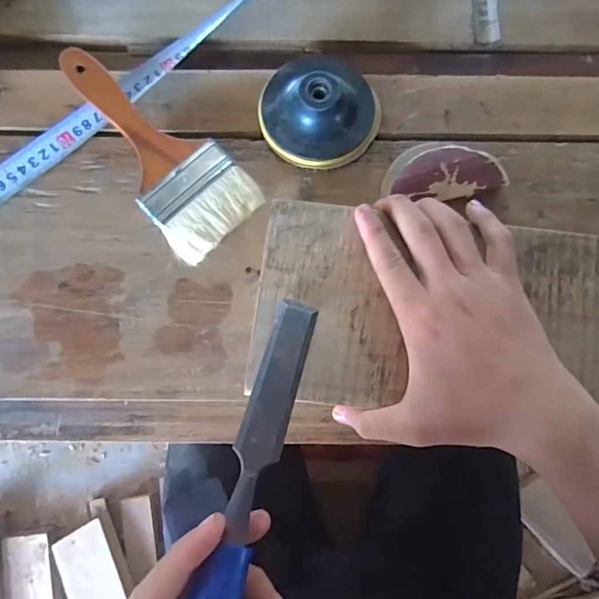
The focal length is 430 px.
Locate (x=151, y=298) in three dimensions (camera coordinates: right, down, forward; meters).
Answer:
(-0.110, -0.001, 0.320)

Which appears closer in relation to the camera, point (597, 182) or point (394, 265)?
point (394, 265)

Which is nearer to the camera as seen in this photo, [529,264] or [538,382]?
[538,382]

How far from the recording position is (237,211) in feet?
1.045

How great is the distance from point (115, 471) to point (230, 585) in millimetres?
1100

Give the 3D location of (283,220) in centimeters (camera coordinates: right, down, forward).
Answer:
(-1.1, -5.3, 28.5)

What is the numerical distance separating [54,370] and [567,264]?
36.1 cm

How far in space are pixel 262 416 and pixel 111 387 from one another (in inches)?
5.35

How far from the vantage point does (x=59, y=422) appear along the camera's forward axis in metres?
0.323

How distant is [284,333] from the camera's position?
0.260 metres

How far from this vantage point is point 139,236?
0.324 metres

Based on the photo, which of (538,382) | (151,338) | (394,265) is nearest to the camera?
(538,382)

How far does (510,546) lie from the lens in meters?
0.476

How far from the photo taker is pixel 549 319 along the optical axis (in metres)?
0.276

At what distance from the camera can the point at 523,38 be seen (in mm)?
351

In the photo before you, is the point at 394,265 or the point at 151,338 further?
the point at 151,338

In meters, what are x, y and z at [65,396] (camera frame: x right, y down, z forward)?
(-0.166, 0.068, 0.309)

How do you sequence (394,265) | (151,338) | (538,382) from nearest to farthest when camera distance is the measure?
1. (538,382)
2. (394,265)
3. (151,338)

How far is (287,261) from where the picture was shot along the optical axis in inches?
11.04

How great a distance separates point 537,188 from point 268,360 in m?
0.253

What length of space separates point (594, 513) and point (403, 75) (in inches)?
12.94

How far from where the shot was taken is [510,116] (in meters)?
0.344

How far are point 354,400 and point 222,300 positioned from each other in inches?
4.82
